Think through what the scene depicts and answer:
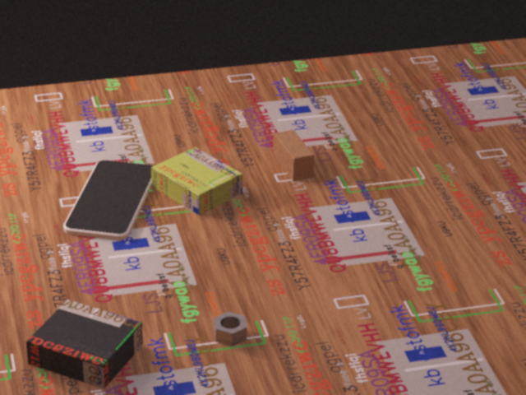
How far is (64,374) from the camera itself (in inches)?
58.17

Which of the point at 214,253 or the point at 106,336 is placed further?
the point at 214,253

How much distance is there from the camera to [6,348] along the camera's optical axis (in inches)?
59.66

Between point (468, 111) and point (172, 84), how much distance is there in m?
0.394

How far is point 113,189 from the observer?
175.7 cm

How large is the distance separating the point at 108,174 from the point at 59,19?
220.8 centimetres

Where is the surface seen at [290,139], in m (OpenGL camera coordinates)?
(0.033, 0.070, -1.815)

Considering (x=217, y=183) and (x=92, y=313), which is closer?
(x=92, y=313)

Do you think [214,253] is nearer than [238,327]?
No

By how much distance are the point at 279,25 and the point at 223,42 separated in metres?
0.175

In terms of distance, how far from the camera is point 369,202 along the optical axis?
5.772ft

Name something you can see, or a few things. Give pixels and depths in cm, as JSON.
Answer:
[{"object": "box", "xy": [293, 155], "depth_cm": 178.4}, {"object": "nut", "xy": [230, 328], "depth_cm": 152.1}]

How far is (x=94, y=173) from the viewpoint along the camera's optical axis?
1.788 meters

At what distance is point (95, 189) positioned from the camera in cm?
175.7

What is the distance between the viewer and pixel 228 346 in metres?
1.524

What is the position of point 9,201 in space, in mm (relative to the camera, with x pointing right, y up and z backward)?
(-296, -4, -1748)

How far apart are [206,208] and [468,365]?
15.26 inches

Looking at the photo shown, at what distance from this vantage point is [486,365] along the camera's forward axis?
4.938 feet
